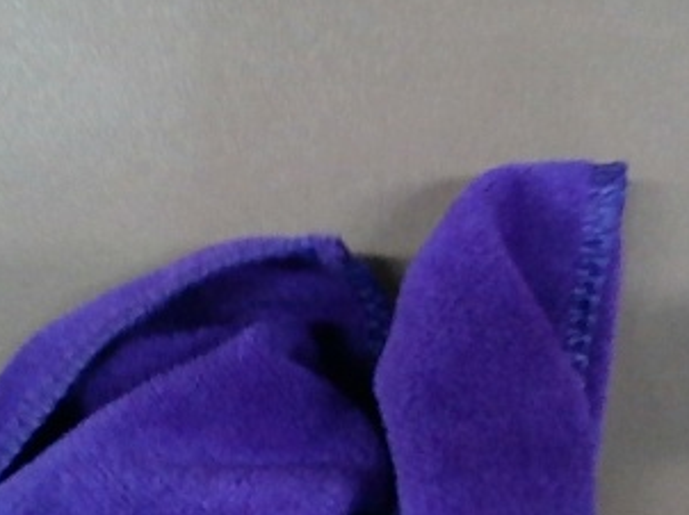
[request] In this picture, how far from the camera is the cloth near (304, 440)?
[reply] Somewhere near 14.0 centimeters.
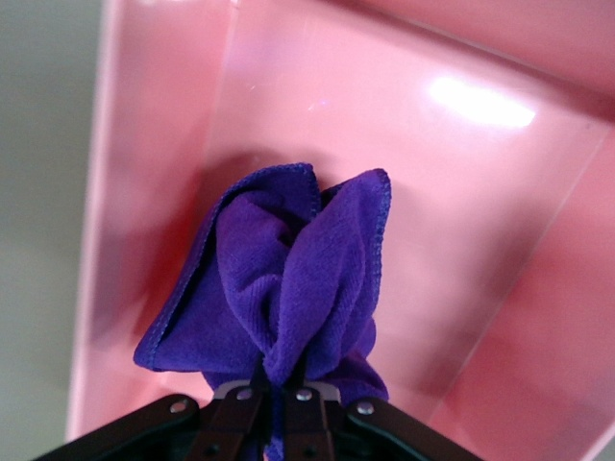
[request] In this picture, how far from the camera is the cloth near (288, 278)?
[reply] Somewhere near 14.0 centimeters.
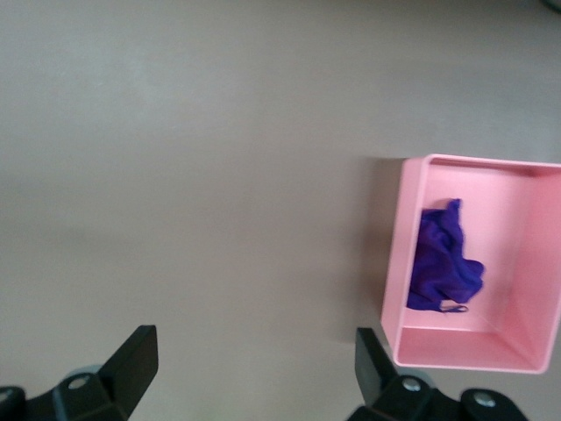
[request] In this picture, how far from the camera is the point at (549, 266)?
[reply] Somewhere near 52.3 centimeters.
